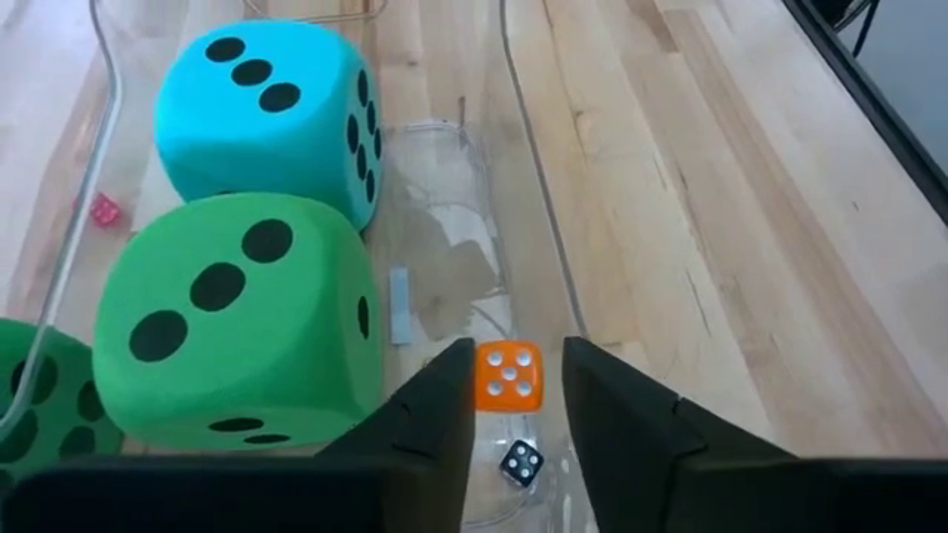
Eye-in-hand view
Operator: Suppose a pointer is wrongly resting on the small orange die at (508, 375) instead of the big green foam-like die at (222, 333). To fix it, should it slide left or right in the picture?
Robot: left
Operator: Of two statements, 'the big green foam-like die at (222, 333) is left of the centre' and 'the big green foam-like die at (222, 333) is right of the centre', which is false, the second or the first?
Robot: the second
